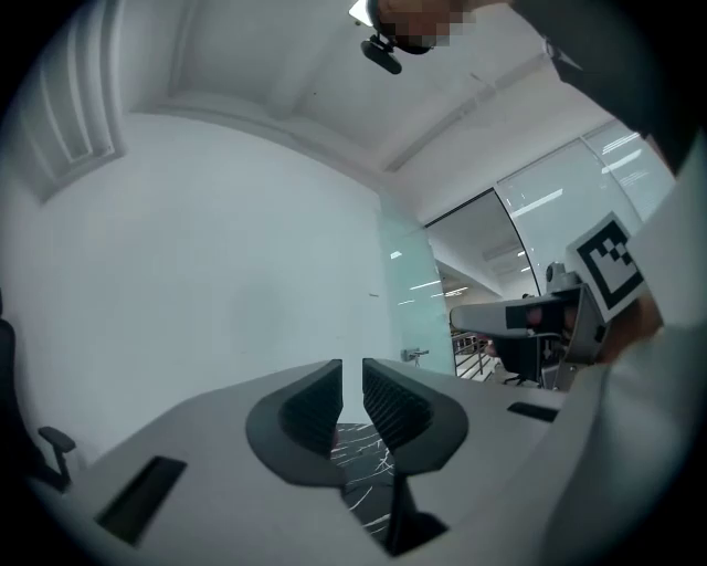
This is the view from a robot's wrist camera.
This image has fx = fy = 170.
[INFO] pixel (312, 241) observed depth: 0.98 metres.
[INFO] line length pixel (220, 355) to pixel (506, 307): 0.85 metres.
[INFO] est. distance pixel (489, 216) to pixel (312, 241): 2.33 metres.
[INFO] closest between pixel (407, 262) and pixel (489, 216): Pixel (407, 262).
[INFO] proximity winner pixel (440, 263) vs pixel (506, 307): Pixel (506, 307).
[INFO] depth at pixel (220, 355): 0.55 metres.
